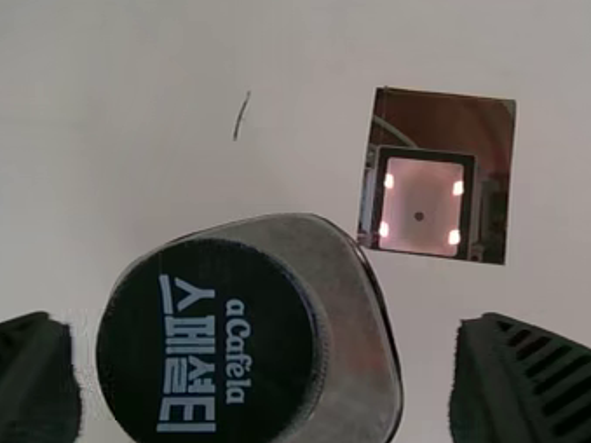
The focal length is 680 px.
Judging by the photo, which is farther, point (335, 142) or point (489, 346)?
point (335, 142)

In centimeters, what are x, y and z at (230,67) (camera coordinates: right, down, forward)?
(-2.8, -6.7, 30.3)

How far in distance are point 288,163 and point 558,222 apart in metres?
0.12

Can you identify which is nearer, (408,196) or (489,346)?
(489,346)

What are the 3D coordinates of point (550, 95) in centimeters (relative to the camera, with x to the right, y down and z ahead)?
(10.8, -5.3, 29.0)

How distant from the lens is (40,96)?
30.7 centimetres

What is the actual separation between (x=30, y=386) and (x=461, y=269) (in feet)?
0.68

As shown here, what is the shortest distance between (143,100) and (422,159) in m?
0.12

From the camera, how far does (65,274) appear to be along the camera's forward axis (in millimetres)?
289

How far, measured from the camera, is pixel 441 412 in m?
0.27

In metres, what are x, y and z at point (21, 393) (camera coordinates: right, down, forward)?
(-0.040, 0.025, 0.098)

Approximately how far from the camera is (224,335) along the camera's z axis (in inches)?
4.46

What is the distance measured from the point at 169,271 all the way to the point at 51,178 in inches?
7.99

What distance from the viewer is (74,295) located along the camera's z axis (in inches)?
11.30

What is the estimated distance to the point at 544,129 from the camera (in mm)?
287

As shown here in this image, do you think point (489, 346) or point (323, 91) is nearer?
point (489, 346)

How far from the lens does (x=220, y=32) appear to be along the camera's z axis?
30.7 cm

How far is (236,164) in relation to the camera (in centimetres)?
29.4

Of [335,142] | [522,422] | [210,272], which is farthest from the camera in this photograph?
[335,142]

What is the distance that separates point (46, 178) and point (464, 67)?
0.613 ft

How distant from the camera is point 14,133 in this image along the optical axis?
30.4 centimetres

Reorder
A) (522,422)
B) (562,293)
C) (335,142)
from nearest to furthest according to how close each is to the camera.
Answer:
(522,422) → (562,293) → (335,142)
